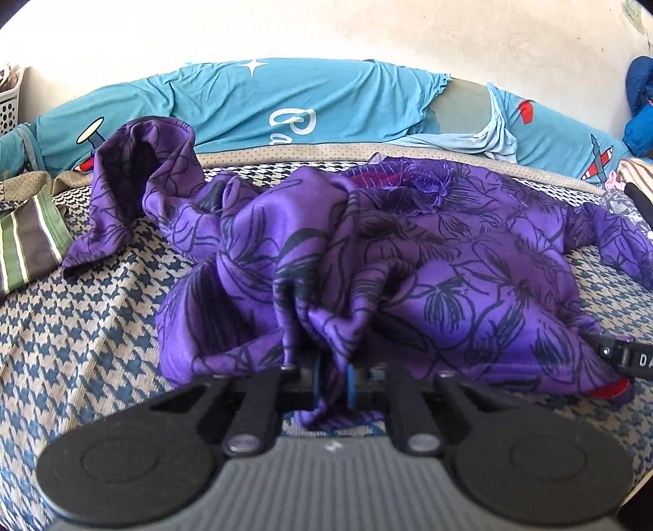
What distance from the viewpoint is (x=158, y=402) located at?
0.072m

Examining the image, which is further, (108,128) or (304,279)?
(108,128)

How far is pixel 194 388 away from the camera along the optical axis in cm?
8.3

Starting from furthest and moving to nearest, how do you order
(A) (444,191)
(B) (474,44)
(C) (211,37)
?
(B) (474,44) → (C) (211,37) → (A) (444,191)

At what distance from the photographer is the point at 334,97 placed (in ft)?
1.427

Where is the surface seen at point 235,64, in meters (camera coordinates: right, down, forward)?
(-0.166, -0.368, 0.402)

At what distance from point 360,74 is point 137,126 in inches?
14.29

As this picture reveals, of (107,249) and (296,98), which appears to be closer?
(107,249)

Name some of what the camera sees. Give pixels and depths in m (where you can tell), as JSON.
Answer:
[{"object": "bed", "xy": [82, 327], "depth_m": 0.182}, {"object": "garment", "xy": [408, 262]}]

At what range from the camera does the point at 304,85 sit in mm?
425

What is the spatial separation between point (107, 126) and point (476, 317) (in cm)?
62.7

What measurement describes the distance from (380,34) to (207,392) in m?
0.642

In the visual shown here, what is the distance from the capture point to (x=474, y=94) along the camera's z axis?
457 millimetres

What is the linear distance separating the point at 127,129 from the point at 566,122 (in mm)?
843

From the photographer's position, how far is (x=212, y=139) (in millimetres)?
443

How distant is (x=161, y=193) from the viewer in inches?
8.62

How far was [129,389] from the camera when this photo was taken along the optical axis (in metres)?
0.150

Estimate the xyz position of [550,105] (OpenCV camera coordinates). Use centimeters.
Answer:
(56.0, -45.4, 53.6)
